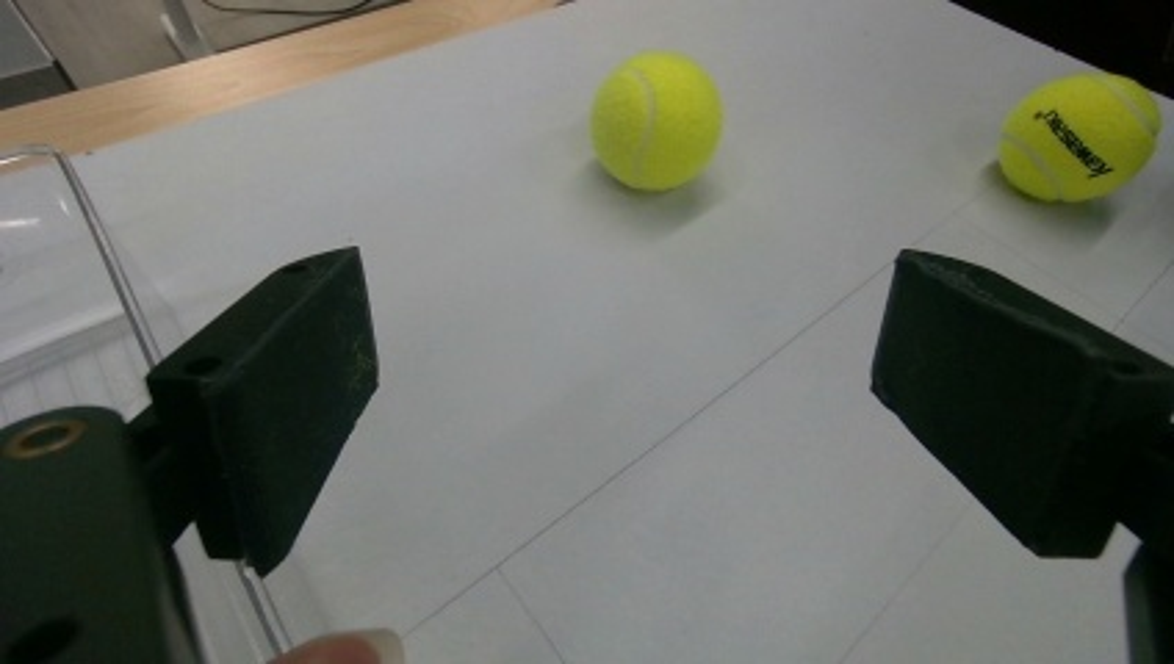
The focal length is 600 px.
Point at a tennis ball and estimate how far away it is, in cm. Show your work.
Pixel: (657, 103)
Opposite edges: (657, 53), (657, 189)
Size in the image = 189 - 53 = 136 px
Physical size ≈ 6.2 cm
Depth = focal length × physical size / size in the image = 600 × 6.2 / 136 = 27.4 cm
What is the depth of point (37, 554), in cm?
4.9
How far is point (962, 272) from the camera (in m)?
0.09
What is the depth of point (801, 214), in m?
0.32
